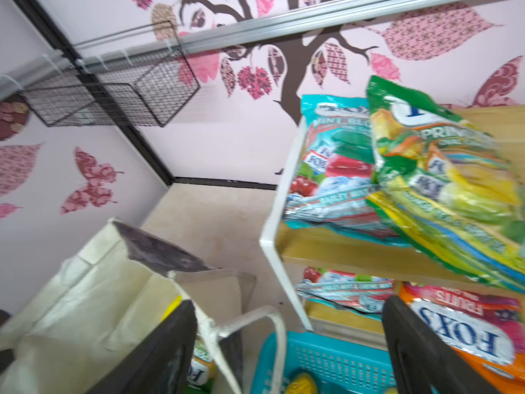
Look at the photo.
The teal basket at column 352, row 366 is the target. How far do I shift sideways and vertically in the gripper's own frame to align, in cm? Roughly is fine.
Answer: right 10 cm; down 30 cm
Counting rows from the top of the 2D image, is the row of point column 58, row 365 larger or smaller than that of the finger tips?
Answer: larger
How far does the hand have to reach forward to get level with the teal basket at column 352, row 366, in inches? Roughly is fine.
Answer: 5 in
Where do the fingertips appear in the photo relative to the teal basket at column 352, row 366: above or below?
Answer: above
